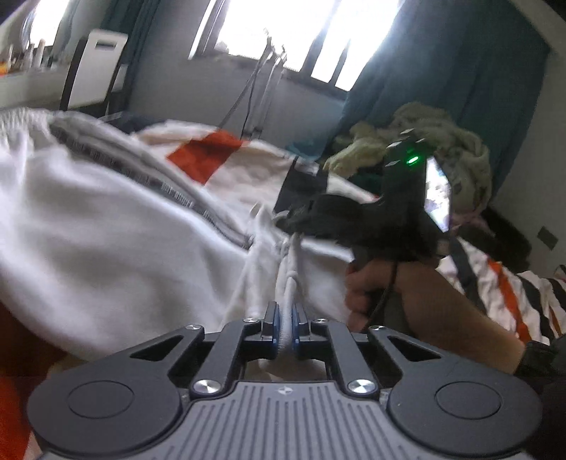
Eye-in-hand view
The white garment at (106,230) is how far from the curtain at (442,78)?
Approximately 192.4cm
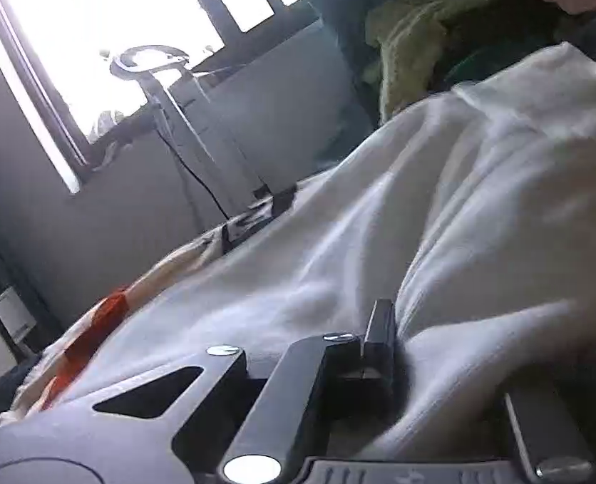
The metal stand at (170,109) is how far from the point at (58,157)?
Approximately 63.1cm
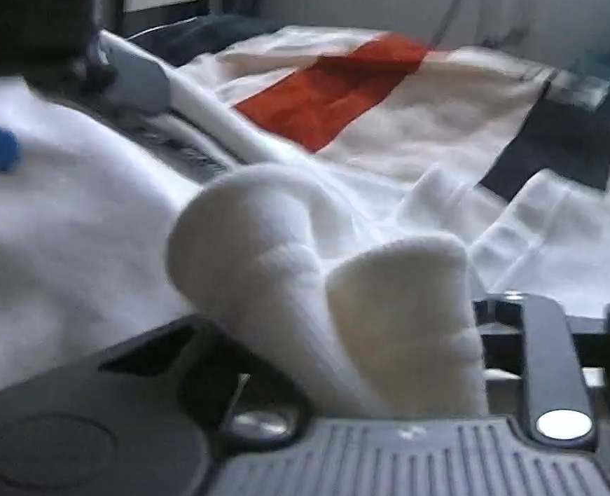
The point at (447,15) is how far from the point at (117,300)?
Approximately 143.8cm
